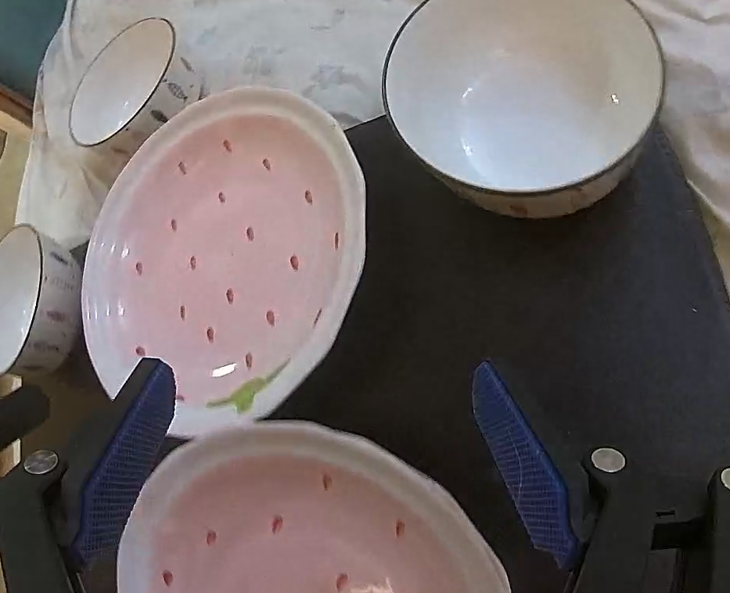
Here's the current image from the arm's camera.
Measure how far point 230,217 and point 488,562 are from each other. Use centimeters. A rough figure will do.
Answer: approx 22 centimetres
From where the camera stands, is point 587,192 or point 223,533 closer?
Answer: Point 587,192 is the nearer one.
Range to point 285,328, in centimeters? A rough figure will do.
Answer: Its depth is about 24 centimetres.
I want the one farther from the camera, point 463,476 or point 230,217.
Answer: Point 230,217, by depth.
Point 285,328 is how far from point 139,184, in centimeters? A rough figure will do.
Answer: It comes to 14 centimetres.
